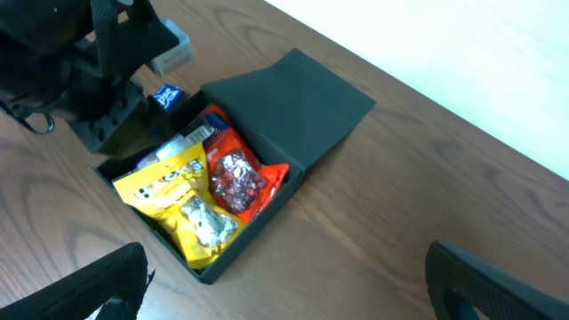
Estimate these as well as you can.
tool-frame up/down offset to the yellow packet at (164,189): 104 millimetres down
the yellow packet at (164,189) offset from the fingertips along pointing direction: 223 millimetres
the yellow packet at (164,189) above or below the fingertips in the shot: above
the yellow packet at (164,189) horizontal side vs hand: left
